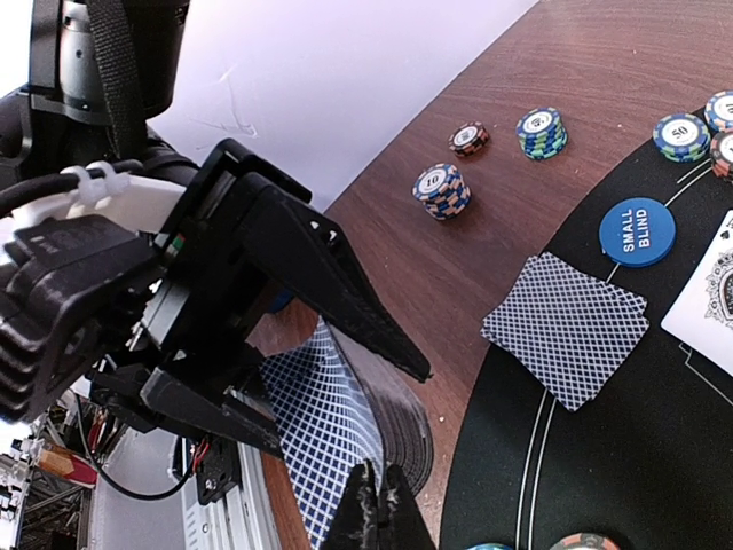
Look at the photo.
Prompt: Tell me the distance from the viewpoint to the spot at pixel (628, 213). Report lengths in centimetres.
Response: 20.0 cm

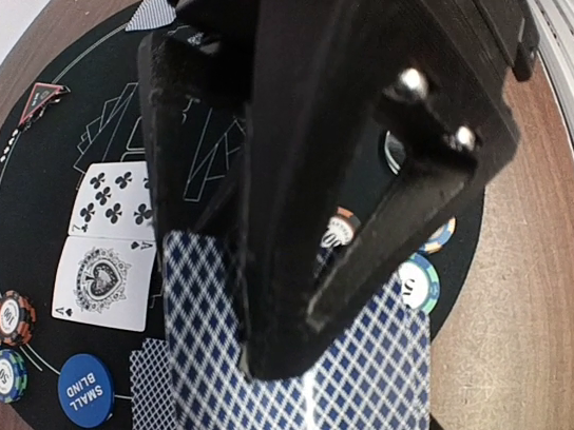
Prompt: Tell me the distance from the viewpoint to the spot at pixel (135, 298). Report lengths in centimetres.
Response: 20.7 cm

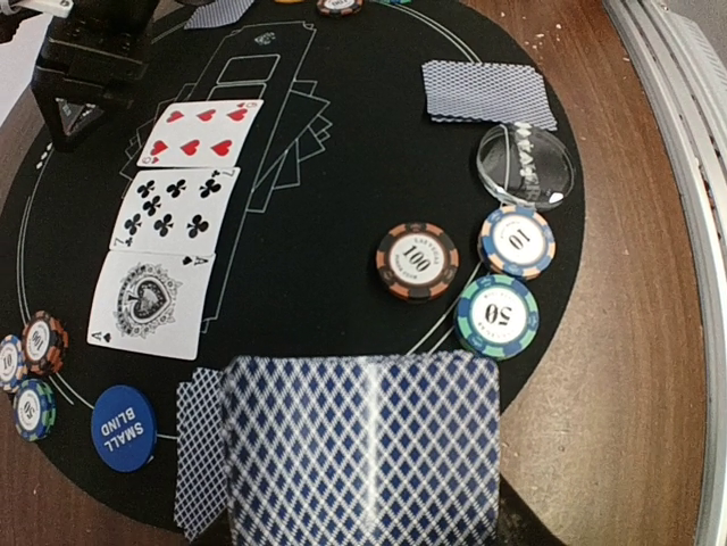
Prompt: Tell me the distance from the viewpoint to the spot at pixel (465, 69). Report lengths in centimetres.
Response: 23.7 cm

